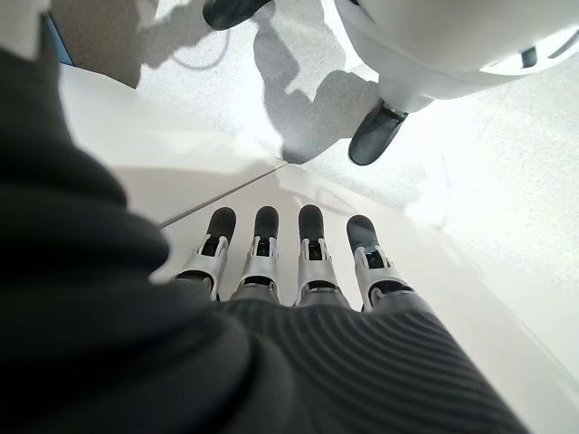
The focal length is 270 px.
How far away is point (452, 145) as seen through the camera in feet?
1.781

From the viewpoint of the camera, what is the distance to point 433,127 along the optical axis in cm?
54.4

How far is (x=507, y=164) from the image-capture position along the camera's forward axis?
52.7 cm

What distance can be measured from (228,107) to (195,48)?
126mm

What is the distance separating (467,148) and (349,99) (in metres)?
0.255

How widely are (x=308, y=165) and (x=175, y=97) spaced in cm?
32.7

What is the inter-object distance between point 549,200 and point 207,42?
29.43 inches

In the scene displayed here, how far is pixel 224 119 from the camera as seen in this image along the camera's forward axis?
0.587 meters

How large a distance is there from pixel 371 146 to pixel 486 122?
0.716 ft

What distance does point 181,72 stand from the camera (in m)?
0.566

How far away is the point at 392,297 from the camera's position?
0.081 m

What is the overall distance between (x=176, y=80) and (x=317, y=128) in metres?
0.315

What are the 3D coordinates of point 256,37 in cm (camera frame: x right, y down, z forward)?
(-2.0, -35.2, 52.3)

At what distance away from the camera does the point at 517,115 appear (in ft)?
1.657

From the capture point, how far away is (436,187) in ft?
1.868

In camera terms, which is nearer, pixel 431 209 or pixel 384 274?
pixel 384 274

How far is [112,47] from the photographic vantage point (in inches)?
22.47

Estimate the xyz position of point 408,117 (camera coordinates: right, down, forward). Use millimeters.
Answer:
(289, -206, 550)

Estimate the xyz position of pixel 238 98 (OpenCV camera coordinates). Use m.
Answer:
(-0.059, -0.254, 0.567)

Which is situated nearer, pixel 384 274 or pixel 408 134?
pixel 384 274

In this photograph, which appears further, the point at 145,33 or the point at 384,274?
the point at 145,33
